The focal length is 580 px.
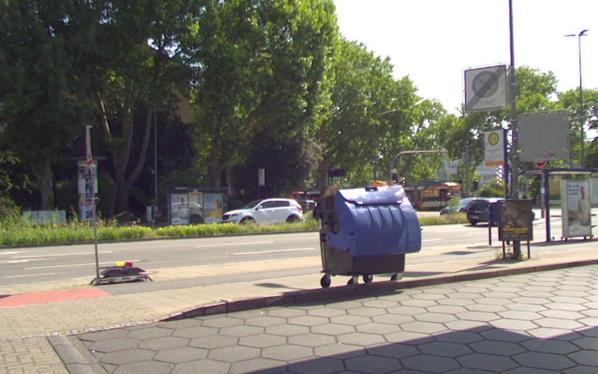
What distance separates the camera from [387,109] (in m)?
61.1

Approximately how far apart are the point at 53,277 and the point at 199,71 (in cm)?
2951

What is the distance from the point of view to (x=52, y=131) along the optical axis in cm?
3544

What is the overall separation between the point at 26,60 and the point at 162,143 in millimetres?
15281

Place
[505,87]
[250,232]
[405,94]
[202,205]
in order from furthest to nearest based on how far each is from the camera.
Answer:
1. [405,94]
2. [202,205]
3. [250,232]
4. [505,87]

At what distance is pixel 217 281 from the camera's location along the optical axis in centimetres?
1057

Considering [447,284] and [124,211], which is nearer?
[447,284]

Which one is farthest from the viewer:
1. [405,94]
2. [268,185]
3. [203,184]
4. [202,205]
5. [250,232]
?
[405,94]

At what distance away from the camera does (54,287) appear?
10821 millimetres

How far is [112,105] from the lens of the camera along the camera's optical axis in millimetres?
41395

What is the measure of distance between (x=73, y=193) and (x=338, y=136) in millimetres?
41270

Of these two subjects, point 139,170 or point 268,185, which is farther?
point 268,185

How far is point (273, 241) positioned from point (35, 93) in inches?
721

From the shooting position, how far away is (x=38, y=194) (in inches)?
1583

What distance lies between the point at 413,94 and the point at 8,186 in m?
43.9

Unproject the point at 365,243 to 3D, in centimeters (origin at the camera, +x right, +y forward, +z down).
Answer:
(95, 827, 78)

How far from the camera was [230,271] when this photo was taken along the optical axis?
12744 mm

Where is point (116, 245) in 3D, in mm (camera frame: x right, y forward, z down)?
(-6897, 21689, 2157)

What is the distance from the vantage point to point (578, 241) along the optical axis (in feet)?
61.5

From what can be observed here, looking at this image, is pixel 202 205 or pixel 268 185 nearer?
pixel 202 205

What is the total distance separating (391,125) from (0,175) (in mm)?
38968

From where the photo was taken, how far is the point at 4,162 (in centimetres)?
3864

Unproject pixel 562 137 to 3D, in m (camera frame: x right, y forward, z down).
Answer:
(5.81, 12.75, -1.07)
